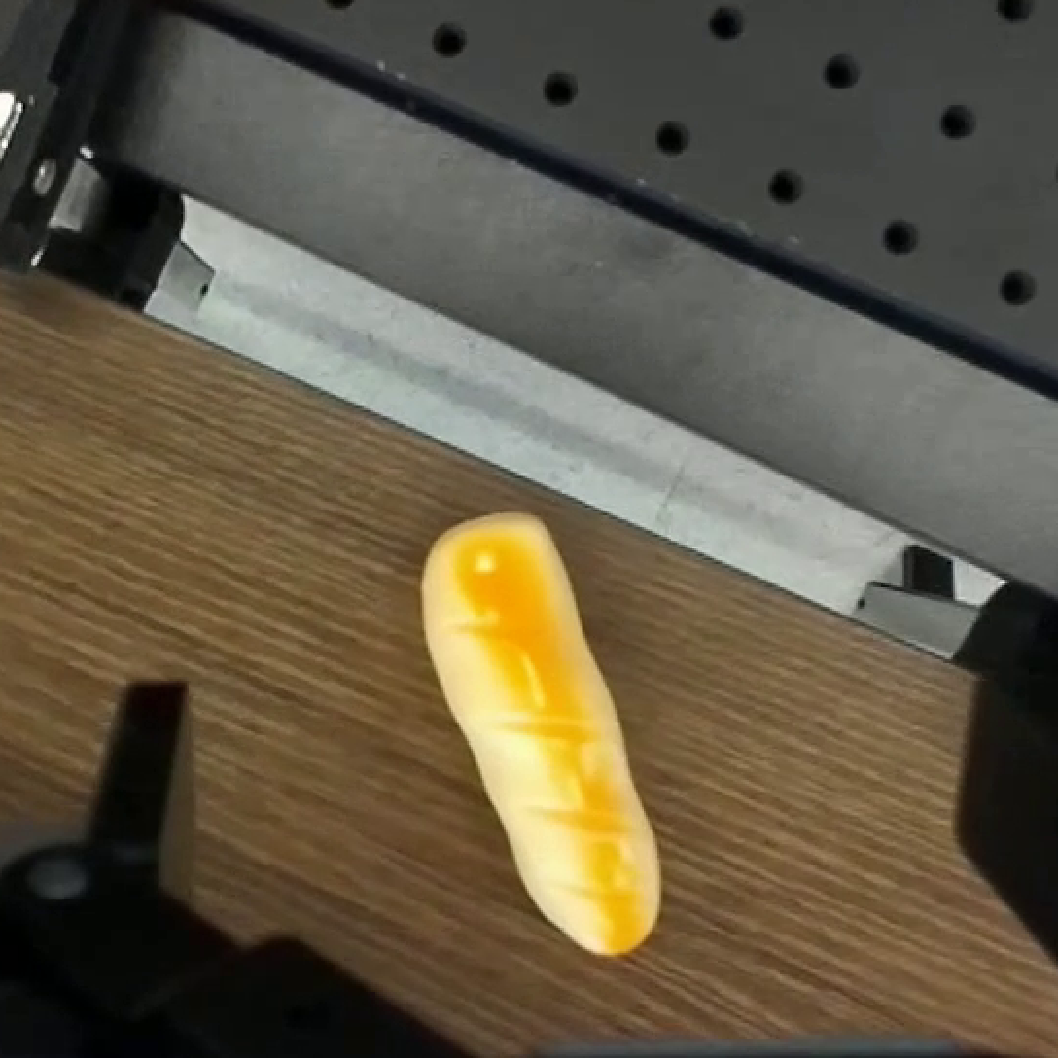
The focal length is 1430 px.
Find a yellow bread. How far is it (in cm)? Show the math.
Location: (522, 681)
Edges: (466, 523), (618, 954)
Size in the image = sqrt((618 - 466)**2 + (954 - 523)**2) = 457 px
Actual size ~ 9.8 cm
Distance = focal length * actual size / size in the image = 1430 * 9.8 / 457 = 30.7 cm
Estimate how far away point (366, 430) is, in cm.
32.8
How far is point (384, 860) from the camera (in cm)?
33.2
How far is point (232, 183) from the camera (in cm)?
32.3
